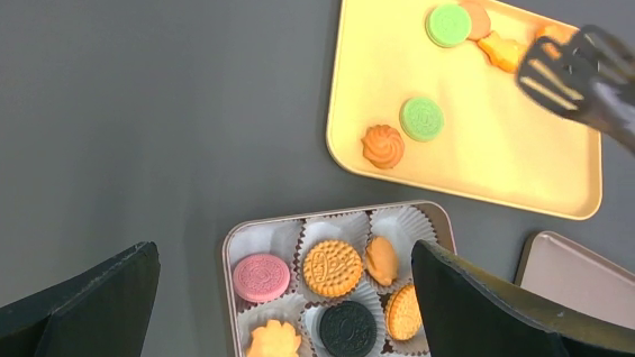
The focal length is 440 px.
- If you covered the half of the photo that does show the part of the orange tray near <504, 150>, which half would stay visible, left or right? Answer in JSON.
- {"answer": "left"}
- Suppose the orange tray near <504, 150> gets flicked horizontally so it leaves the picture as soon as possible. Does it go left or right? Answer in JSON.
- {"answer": "right"}
